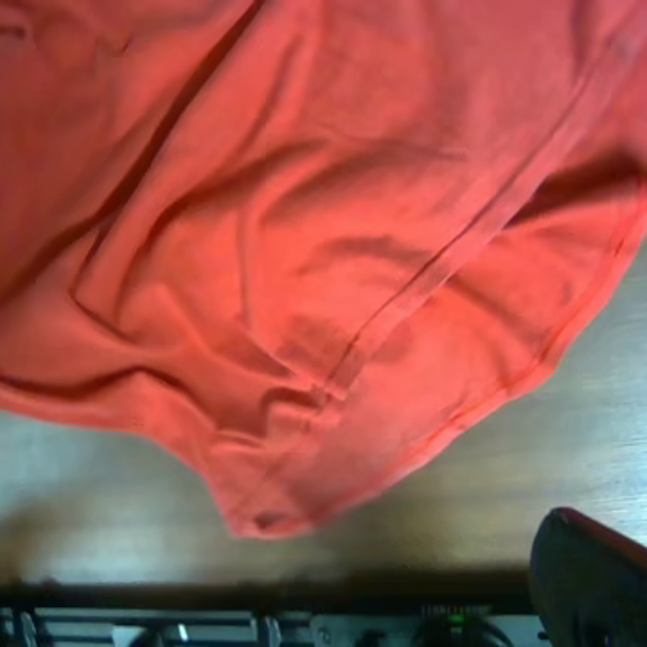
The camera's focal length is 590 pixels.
lateral move to align with the whole T-shirt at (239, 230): 1.5 centimeters to the left
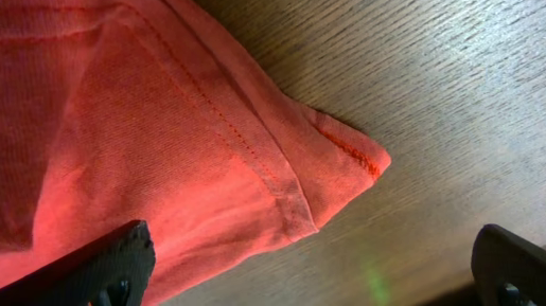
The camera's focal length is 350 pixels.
lateral move to align with the whole T-shirt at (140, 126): 6.1 centimeters to the left
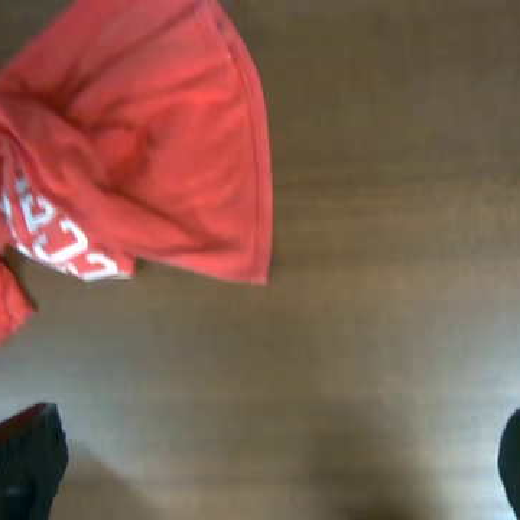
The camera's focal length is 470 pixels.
lateral move to align with the whole T-shirt at (98, 168): 17.1 centimeters to the left
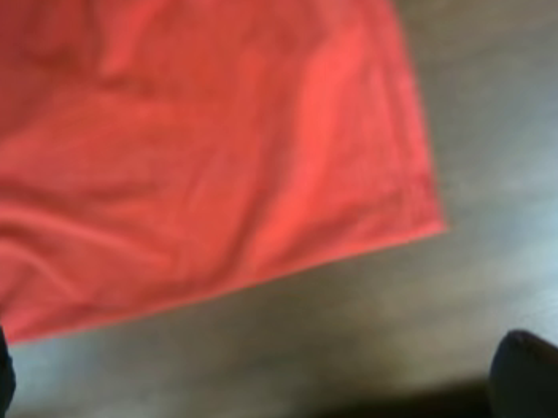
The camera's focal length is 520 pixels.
lateral move to align with the whole T-shirt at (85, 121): 11.2 centimeters to the left
